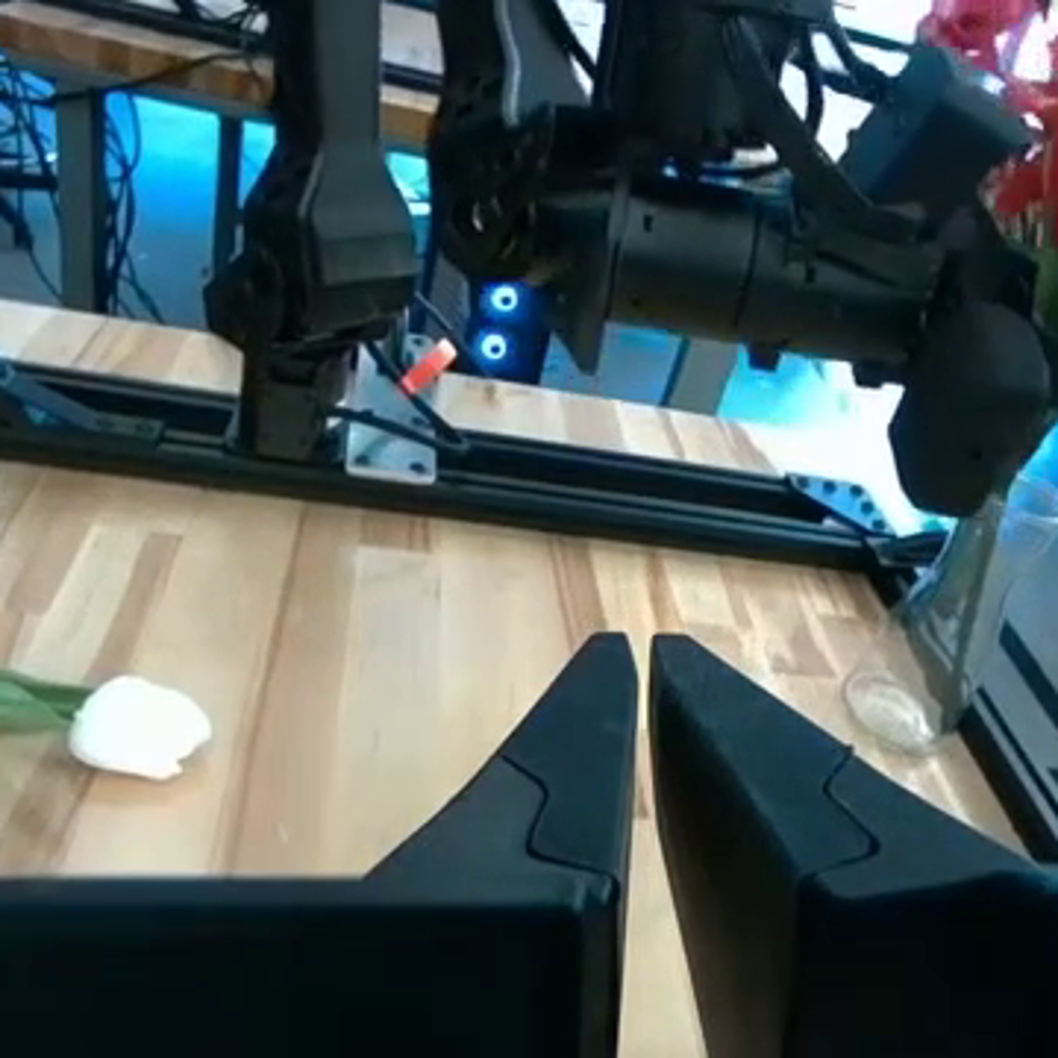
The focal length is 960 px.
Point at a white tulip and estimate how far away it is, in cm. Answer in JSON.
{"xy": [139, 730], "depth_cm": 35.5}
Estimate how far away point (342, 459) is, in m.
0.529
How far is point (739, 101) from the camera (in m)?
0.312
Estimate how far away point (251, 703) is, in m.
0.404
